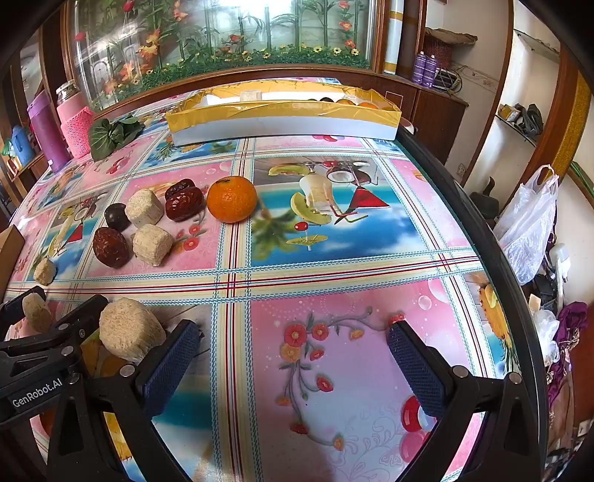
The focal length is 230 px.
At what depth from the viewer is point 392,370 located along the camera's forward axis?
10.0cm

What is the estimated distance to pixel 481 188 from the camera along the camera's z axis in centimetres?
89.2

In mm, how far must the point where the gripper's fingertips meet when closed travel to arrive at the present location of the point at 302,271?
28

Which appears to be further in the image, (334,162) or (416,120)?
(416,120)

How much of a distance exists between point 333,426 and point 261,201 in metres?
0.159

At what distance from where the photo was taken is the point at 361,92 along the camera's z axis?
321mm

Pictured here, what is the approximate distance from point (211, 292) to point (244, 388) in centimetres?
5.9

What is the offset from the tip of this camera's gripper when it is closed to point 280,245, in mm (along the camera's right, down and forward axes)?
(-10, -43, 19)

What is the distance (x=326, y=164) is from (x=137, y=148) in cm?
28.6

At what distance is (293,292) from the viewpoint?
0.128 m

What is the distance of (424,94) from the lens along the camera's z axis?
0.862 meters

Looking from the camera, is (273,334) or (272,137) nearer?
(273,334)

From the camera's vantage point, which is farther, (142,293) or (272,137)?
(272,137)

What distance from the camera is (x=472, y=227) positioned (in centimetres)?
15.7

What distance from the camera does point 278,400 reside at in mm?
93

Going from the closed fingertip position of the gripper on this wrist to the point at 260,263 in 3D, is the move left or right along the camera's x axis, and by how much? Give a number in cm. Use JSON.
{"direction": "left", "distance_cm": 2.2}

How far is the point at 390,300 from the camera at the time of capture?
0.124 meters

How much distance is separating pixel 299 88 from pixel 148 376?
0.449 m

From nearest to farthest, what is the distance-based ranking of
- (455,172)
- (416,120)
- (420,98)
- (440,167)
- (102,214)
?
(102,214)
(440,167)
(420,98)
(416,120)
(455,172)

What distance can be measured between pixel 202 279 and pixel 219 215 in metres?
0.046

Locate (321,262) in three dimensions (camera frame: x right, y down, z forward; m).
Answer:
(0.017, 0.004, 0.140)

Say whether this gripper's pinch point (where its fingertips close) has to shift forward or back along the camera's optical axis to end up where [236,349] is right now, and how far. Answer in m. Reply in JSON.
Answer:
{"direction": "back", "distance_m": 0.021}

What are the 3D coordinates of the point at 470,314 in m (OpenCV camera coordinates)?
(0.117, 0.039, 0.114)

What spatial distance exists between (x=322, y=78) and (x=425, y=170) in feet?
1.239

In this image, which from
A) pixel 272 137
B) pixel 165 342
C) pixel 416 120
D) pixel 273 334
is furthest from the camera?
pixel 416 120

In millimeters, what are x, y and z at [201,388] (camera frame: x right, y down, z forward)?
(-47, 67, 94)

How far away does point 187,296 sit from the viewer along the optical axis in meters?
0.126
